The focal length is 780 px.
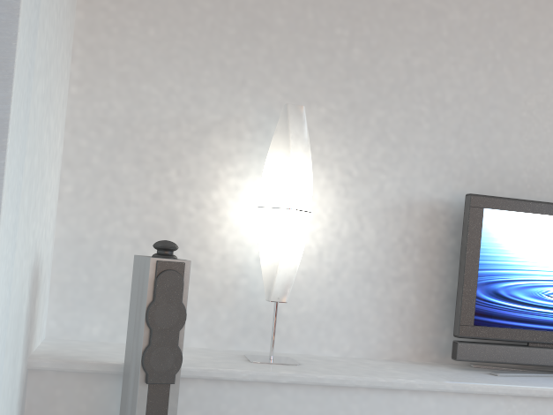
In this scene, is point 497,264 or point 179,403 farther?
point 497,264

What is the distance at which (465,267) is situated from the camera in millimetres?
4019

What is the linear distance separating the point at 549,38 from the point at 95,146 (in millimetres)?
2569

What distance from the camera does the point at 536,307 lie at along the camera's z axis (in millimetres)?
4089

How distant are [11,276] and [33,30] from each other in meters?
0.79

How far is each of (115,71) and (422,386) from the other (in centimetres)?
214

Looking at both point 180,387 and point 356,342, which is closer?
point 180,387

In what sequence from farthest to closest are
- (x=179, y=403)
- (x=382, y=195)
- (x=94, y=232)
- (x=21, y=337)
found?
1. (x=382, y=195)
2. (x=94, y=232)
3. (x=179, y=403)
4. (x=21, y=337)

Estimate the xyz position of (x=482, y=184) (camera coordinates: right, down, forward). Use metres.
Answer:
(1.14, -0.12, 4.32)

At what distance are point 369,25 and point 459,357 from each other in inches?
71.6

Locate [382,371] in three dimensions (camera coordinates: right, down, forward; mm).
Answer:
(509, 787, 3720)

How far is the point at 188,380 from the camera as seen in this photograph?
11.1 feet

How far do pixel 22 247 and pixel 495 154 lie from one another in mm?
2665

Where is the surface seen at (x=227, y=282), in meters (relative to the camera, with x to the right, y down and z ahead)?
(-0.25, 0.39, 4.04)

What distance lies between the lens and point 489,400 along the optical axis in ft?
11.9

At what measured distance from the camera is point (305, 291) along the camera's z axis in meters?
4.11

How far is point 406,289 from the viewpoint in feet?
13.8

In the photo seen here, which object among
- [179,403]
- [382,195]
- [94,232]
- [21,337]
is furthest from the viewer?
[382,195]

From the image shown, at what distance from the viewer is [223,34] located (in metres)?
4.08

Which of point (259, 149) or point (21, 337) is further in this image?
point (259, 149)

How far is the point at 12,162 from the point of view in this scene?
2384mm

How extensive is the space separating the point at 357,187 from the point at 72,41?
162 centimetres

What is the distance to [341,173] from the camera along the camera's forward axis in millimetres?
4170
